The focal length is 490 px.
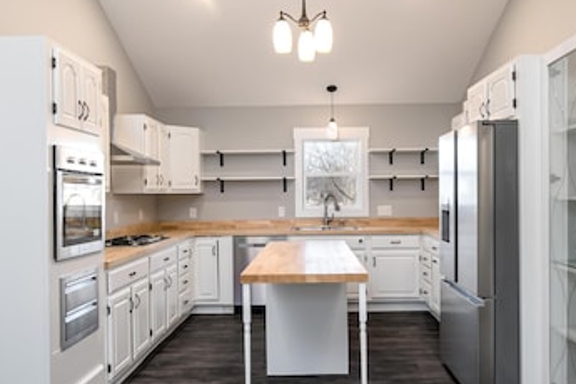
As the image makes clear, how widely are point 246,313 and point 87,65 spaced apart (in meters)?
1.67

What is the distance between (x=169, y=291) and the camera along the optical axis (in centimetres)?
439

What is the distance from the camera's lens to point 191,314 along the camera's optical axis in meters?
5.28

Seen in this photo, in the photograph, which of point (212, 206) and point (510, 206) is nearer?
point (510, 206)

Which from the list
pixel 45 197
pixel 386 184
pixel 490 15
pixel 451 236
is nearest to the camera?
pixel 45 197

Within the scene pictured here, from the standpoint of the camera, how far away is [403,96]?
5750mm

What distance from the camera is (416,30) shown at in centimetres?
485

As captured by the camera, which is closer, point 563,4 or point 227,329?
point 563,4

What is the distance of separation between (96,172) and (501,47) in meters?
3.78

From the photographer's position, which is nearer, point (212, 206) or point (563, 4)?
point (563, 4)

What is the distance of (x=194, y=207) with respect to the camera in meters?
5.96

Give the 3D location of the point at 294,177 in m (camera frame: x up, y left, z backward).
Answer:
(0.17, -0.09, -5.91)

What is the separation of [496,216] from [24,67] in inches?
103

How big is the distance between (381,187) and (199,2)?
2.87 metres

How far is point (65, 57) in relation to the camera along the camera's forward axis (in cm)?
262

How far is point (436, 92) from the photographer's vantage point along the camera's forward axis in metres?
5.69

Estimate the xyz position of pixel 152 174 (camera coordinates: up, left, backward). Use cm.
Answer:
(18, 137, -510)

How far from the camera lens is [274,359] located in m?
3.52

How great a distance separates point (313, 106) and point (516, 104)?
10.7ft

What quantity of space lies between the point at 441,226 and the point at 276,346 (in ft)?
4.96

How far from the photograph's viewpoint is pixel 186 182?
5528mm

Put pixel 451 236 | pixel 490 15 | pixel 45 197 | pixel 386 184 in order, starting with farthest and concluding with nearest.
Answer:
pixel 386 184 > pixel 490 15 > pixel 451 236 > pixel 45 197

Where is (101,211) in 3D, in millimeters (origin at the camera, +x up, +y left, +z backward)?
(-115, 1101, -2961)
